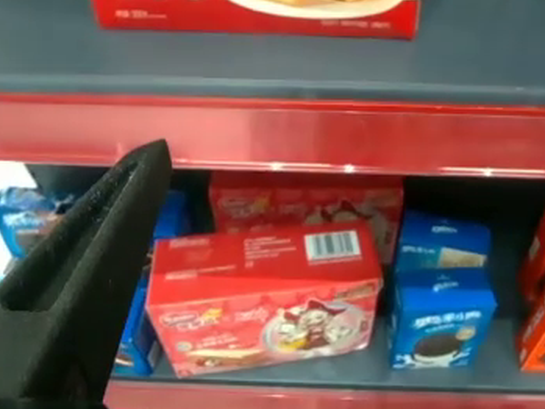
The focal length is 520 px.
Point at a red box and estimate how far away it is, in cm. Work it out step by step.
Pixel: (263, 294)
Opposite edges: (149, 312), (379, 279)
Size in the image = sqrt((379 - 149)**2 + (312 - 279)**2) = 232 px
Real size ~ 22.3 cm
Distance = focal length * real size / size in the image = 520 * 22.3 / 232 = 50.0 cm
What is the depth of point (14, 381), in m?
0.07
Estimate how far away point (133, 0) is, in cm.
30.9
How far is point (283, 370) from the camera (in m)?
0.59
